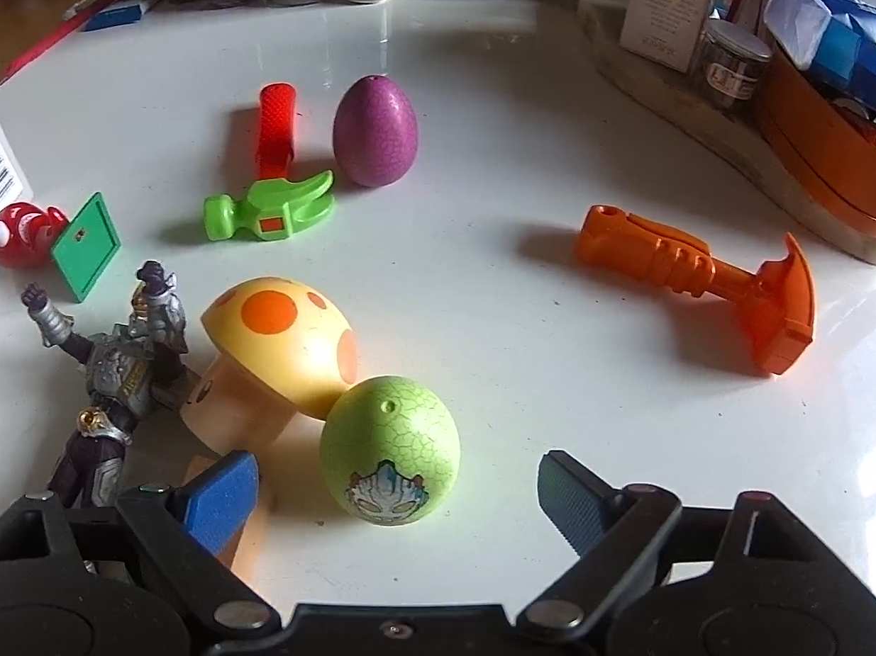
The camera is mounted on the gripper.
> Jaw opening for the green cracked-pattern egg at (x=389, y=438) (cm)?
4.4 cm
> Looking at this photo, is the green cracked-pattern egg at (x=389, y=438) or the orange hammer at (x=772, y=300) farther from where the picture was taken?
The orange hammer
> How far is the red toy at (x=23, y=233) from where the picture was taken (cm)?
24.3 cm
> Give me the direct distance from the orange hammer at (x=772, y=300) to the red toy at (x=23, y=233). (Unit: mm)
410 mm
